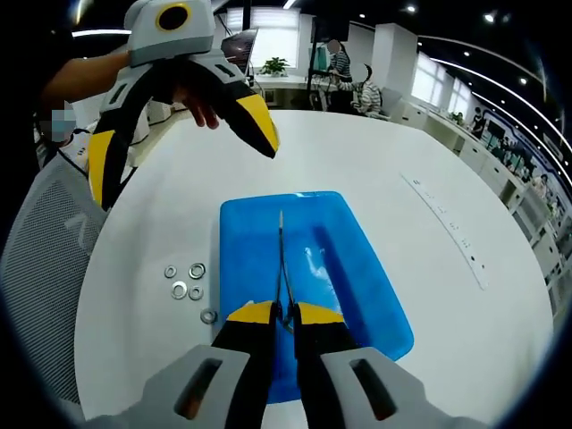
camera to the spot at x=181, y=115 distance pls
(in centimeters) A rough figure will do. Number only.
318

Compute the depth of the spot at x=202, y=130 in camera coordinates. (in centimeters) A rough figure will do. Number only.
46

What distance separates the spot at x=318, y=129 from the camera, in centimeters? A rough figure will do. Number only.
48

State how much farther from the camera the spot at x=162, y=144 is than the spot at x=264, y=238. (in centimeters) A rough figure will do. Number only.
19

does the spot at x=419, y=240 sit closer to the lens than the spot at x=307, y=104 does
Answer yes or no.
yes

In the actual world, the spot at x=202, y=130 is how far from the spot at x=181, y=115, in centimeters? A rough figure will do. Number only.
392

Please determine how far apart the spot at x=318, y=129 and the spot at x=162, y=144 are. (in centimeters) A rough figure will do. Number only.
44

